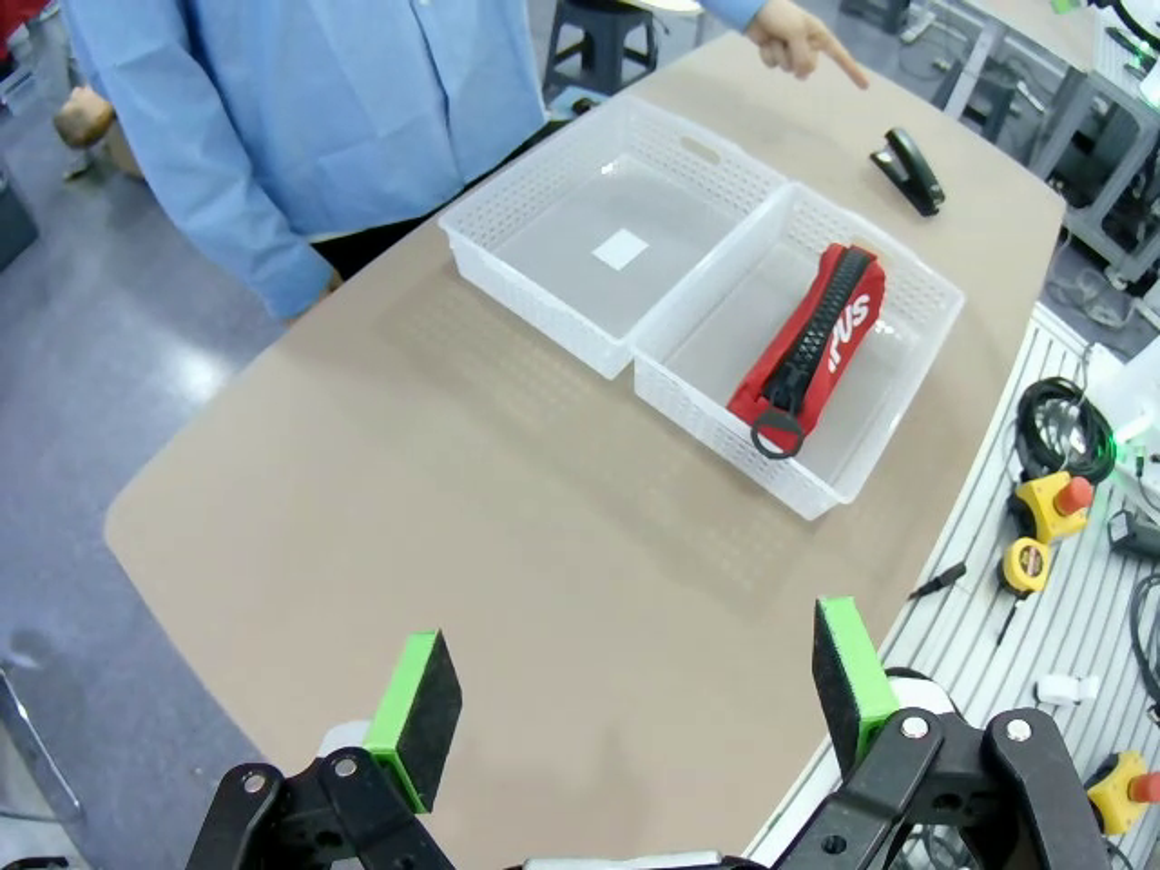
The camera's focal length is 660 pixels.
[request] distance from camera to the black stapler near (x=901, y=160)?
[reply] Close to 28.3 in.
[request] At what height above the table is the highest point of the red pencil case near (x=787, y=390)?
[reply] It reaches 4.1 in.
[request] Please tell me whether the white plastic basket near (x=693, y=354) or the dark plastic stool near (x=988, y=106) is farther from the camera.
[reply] That's the dark plastic stool.
